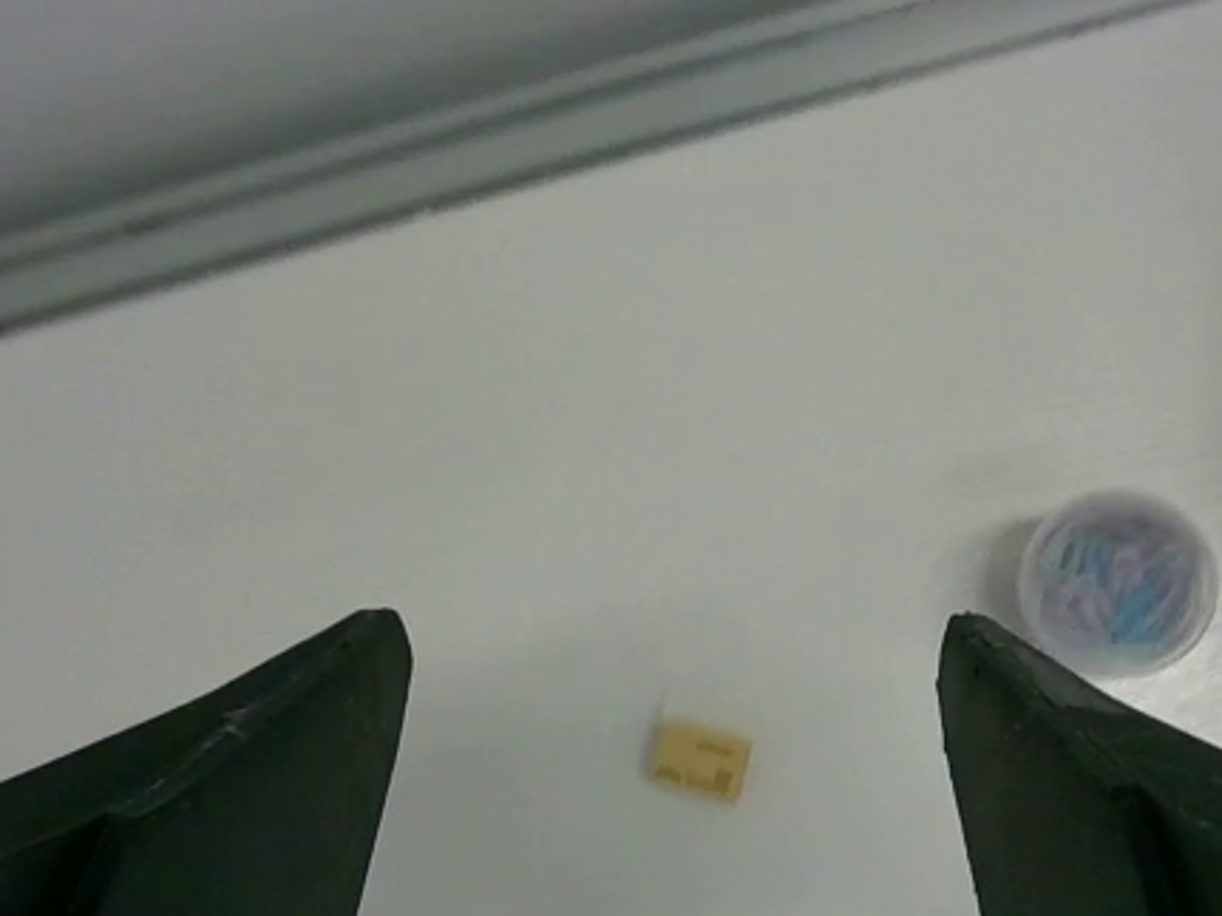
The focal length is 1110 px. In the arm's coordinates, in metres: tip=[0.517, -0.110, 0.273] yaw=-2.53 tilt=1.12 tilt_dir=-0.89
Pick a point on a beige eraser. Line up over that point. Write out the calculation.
Beige eraser: at (693, 758)
Going straight down, the gripper lands at: (800, 719)
Offset right in the picture ≈ -0.037 m
Offset up in the picture ≈ -0.014 m
Picture right, in the arm's axes = (cos(yaw), sin(yaw)) = (cos(-2.53), sin(-2.53)) = (-0.819, -0.574)
Picture up, in the arm's axes = (-sin(yaw), cos(yaw)) = (0.574, -0.819)
Move = offset right × picture right + offset up × picture up = -0.037 × (-0.819, -0.574) + (-0.014) × (0.574, -0.819) = (0.022, 0.033) m
New position = tip + move = (0.517, -0.110) + (0.022, 0.033) = (0.539, -0.077) m
Length of the move = √(0.022² + 0.033²) = 0.040 m
Already lined up (within 0.02 m)? 0.040 ≥ 0.02, so no
